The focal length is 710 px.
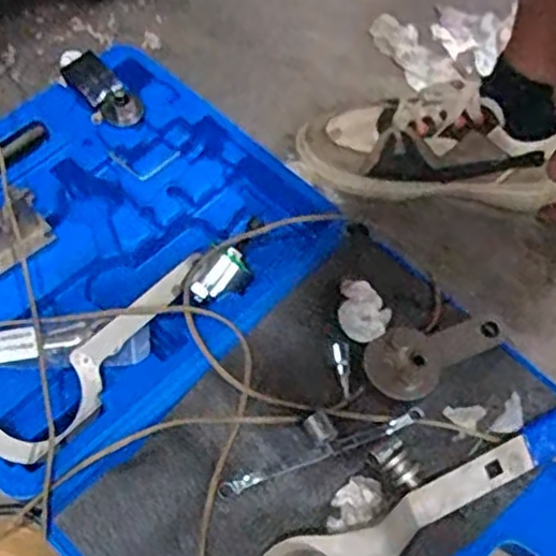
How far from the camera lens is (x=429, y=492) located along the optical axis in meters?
0.538

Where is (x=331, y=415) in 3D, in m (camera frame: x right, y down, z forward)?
(0.042, 0.113, 0.563)

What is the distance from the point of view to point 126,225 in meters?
0.668

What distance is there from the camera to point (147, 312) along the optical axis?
0.596 m

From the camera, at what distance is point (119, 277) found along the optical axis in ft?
2.136

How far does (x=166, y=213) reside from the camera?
0.680 metres

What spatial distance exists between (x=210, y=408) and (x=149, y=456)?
0.065 meters

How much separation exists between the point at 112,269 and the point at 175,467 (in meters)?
0.206

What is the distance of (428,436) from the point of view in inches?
23.04

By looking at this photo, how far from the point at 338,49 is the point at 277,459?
1.808 feet

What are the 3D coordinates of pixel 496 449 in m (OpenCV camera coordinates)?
(0.171, 0.137, 0.553)

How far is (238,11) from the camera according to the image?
3.140 feet

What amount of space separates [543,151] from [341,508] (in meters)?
0.402

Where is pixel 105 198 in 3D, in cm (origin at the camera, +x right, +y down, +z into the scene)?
(-16.5, -7.1, 69.0)

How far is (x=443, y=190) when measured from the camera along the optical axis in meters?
0.744

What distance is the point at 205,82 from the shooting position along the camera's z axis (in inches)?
34.80

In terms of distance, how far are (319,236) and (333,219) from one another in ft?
0.073
